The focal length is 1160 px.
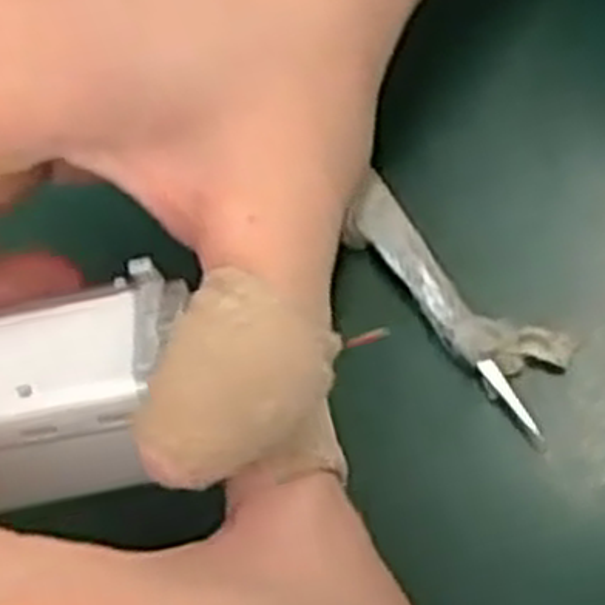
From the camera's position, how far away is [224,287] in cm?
17.8

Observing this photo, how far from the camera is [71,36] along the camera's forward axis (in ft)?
0.60

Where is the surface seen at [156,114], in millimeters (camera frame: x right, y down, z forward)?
(-22, -28, 187)

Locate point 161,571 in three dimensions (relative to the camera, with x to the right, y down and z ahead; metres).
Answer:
(-0.021, 0.041, 0.175)

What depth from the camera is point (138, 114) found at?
0.19 meters

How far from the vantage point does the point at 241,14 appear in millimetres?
197

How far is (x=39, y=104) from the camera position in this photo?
181mm

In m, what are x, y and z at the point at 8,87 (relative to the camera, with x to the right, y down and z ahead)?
(-0.042, -0.030, 0.179)

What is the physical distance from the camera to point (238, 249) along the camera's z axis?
0.18m

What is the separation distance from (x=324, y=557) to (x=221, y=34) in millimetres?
85

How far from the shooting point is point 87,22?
0.607 feet

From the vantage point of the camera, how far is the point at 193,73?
0.19 metres

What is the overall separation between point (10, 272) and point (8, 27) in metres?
0.05

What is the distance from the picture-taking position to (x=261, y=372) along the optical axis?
175 mm
